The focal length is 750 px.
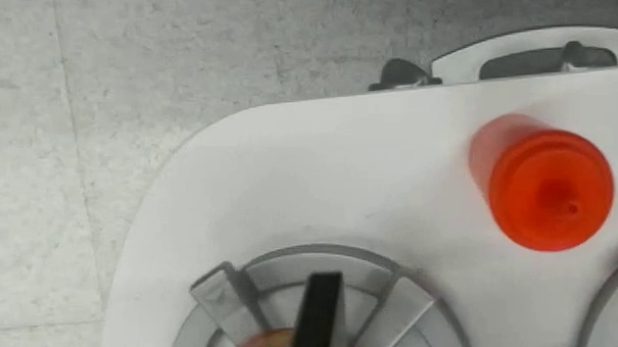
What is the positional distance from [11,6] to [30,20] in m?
0.024

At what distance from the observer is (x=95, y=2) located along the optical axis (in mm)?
830

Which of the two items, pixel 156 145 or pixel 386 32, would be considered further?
pixel 156 145

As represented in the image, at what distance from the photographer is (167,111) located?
0.824 metres

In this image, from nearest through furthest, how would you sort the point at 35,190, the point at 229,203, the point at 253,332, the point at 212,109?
the point at 253,332, the point at 229,203, the point at 212,109, the point at 35,190

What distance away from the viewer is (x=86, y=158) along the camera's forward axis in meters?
0.851

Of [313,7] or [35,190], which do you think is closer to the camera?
[313,7]

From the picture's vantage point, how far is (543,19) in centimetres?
71.3

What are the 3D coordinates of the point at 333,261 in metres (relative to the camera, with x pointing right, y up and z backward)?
(0.010, -0.036, -0.301)

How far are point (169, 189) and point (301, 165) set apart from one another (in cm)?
5.9

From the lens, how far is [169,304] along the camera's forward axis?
0.334 metres

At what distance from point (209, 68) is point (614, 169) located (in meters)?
0.580

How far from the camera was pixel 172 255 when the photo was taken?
33.2 cm

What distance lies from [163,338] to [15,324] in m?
0.623

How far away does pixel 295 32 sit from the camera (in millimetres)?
781

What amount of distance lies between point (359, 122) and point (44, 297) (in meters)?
0.674

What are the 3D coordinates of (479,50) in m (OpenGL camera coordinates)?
(0.093, 0.067, -0.404)

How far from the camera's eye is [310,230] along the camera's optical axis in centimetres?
31.4

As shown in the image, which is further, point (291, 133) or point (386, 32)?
point (386, 32)

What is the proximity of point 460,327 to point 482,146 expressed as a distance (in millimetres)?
76

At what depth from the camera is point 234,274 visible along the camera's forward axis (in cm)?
30.4

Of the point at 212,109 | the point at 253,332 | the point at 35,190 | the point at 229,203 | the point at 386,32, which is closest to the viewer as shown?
the point at 253,332

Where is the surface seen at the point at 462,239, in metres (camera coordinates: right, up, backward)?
(0.062, -0.027, -0.299)
